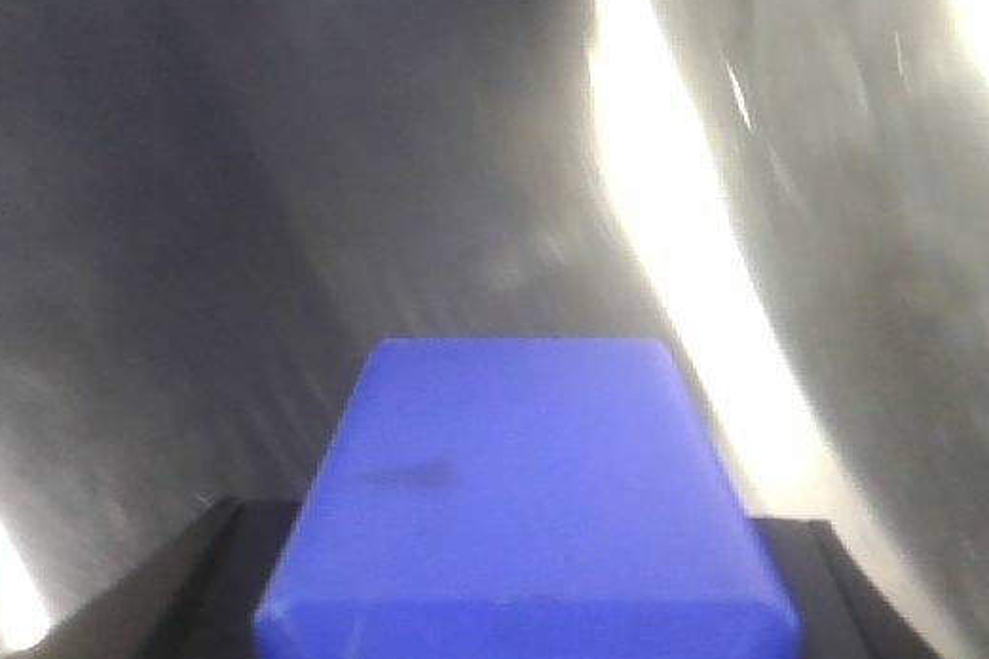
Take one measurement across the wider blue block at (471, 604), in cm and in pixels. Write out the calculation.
Physical size ≈ 4.1 cm
Endpoints: (262, 604), (788, 604)
Size in pixels = 788 - 262 = 526 px
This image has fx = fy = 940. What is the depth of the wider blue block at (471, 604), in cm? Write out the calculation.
Distance = focal length * physical size / size in pixels = 940 * 4.1 / 526 = 7.3 cm
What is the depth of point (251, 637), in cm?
8.4
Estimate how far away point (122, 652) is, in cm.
7.7
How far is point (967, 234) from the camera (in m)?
0.314
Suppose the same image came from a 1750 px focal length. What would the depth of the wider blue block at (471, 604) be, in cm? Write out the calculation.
Distance = focal length * physical size / size in pixels = 1750 * 4.1 / 526 = 13.6 cm
